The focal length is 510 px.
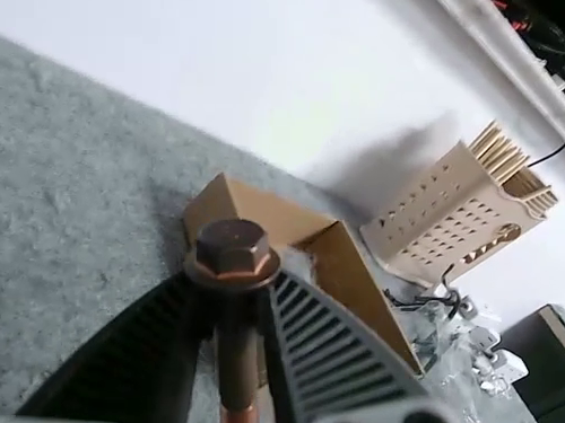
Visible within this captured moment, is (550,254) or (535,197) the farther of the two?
(550,254)

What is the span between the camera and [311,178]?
63.3cm

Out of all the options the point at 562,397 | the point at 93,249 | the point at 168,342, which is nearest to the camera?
the point at 168,342

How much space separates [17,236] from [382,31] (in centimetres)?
39.7

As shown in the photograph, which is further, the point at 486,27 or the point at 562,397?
the point at 562,397

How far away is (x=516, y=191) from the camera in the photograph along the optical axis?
2.175ft

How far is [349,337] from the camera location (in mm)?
99

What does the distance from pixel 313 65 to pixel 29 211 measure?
32.2 cm

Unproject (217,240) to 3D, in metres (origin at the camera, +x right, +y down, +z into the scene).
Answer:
(-0.015, 0.007, 0.116)

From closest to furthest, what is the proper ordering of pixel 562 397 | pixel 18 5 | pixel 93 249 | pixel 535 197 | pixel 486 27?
pixel 93 249 → pixel 18 5 → pixel 486 27 → pixel 535 197 → pixel 562 397

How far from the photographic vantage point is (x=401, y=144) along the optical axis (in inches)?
25.65

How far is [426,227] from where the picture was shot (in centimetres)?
62.8

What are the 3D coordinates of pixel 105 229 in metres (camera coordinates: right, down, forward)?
(-0.113, 0.012, 0.319)

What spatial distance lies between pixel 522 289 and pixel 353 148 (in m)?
0.82

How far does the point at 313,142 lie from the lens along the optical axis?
0.59 meters

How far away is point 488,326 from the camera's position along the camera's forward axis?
0.69 m

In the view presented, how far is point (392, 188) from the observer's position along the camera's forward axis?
28.03 inches

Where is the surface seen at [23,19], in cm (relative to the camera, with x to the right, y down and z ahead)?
(-19.9, -14.7, 37.7)

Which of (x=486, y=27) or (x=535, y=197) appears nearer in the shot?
(x=486, y=27)

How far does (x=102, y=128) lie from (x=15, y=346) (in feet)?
0.69

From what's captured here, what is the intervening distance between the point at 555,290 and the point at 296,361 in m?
1.39

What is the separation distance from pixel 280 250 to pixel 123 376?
371mm

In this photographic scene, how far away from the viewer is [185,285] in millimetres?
118
